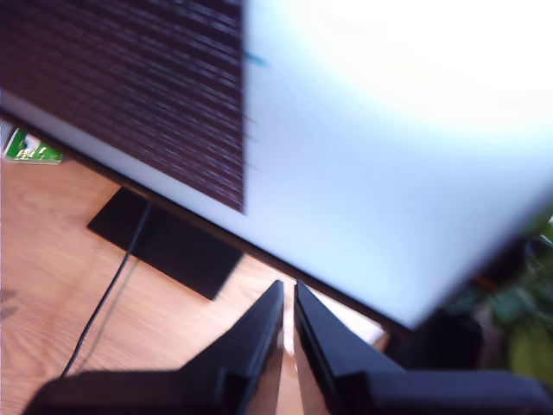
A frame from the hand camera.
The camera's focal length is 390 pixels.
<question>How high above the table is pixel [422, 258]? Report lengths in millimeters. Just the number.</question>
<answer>212</answer>
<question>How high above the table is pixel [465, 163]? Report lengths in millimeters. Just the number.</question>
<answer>292</answer>
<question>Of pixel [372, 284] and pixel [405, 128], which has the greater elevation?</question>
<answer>pixel [405, 128]</answer>
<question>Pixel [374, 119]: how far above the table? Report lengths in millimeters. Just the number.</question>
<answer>297</answer>
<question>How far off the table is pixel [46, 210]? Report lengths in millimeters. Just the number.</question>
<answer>0</answer>
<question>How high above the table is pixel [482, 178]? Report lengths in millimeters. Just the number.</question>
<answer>288</answer>
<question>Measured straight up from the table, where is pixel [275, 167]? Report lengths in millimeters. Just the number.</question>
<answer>235</answer>
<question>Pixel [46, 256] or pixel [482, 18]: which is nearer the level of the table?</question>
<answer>pixel [46, 256]</answer>
